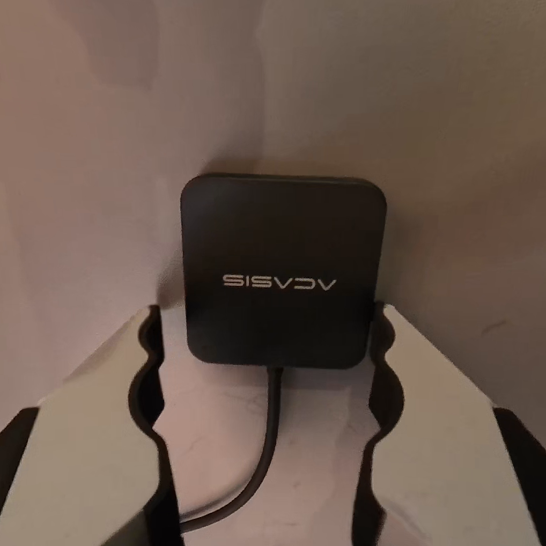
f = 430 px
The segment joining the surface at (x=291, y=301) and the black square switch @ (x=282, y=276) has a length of 0.9 cm.
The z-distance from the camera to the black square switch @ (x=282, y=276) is 13.7 cm.
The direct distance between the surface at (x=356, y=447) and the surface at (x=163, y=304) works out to 9.6 cm.
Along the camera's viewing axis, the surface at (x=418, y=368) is 9.8 cm out.
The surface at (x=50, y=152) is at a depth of 14.4 cm.
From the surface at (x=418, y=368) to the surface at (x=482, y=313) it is 6.7 cm.
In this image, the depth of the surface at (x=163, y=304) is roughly 15.5 cm.
